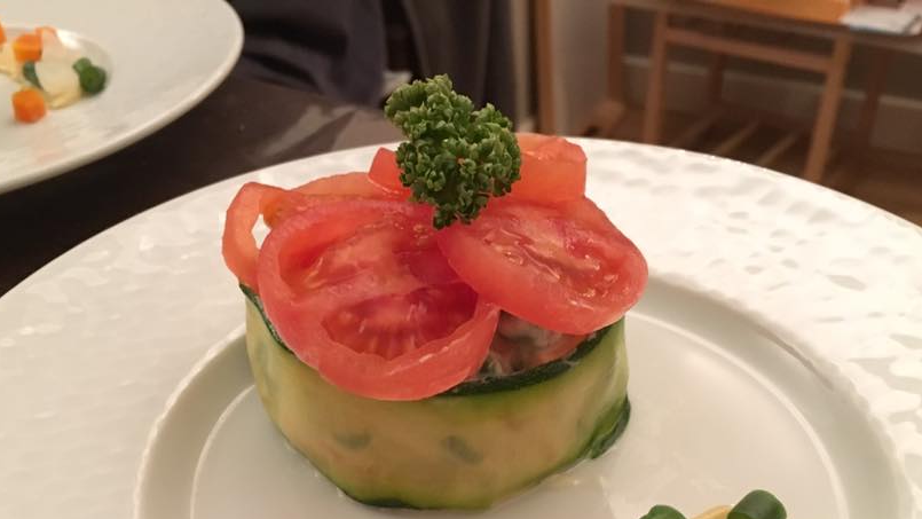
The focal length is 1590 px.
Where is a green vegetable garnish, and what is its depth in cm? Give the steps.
Position in the image: (452, 149)
Edges: (409, 84), (487, 203)
Apparent size = sqrt((487 - 409)**2 + (203 - 84)**2) = 142 px
Actual size ~ 2.6 cm
Depth = focal length * actual size / apparent size = 1590 * 2.6 / 142 = 29.1 cm
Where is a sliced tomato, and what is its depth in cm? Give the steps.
Position in the image: (373, 299)
Edges: (268, 235), (479, 366)
Apparent size = sqrt((479 - 268)**2 + (366 - 235)**2) = 248 px
Actual size ~ 4.6 cm
Depth = focal length * actual size / apparent size = 1590 * 4.6 / 248 = 29.5 cm
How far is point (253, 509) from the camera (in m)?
0.319
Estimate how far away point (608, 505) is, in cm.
31.7
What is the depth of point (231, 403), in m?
0.342
